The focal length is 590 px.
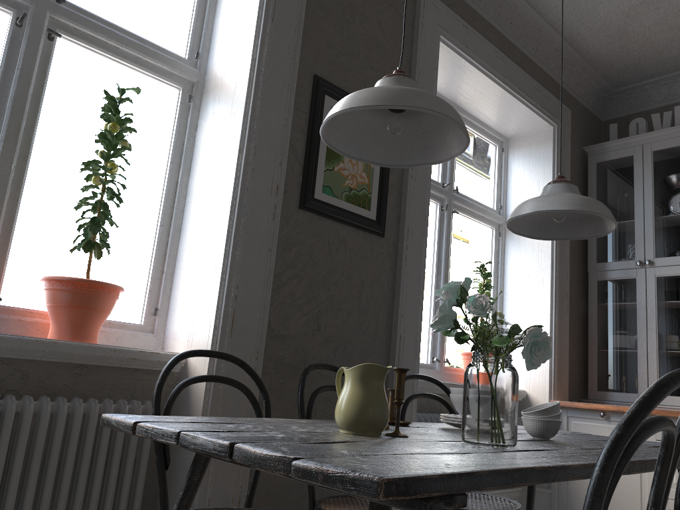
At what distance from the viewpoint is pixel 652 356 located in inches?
151

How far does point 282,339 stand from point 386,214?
0.86 m

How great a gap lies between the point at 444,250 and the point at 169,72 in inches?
78.4

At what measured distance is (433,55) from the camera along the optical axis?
3201mm

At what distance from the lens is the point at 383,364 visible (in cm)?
273

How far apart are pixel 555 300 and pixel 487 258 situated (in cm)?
681

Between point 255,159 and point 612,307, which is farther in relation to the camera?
point 612,307

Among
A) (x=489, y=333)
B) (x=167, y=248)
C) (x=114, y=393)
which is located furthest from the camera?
(x=167, y=248)

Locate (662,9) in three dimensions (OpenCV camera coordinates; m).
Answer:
(1.87, -1.54, 3.70)

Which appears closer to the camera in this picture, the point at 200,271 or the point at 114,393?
the point at 114,393

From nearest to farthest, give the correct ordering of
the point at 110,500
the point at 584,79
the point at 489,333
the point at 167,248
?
the point at 489,333, the point at 110,500, the point at 167,248, the point at 584,79

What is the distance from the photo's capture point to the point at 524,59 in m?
4.01

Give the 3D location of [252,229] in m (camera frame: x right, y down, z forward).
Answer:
(-0.43, -0.10, 2.25)

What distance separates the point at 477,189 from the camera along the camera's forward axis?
1066 cm

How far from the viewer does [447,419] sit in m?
1.92

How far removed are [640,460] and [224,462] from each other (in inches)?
53.2

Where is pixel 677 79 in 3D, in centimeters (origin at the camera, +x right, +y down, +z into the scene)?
(235, -132, 442)

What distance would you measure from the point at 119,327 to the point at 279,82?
116cm

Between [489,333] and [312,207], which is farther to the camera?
[312,207]

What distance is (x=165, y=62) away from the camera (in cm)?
248

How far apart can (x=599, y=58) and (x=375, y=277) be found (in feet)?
8.94

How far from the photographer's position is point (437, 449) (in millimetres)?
1215

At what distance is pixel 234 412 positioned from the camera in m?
2.11
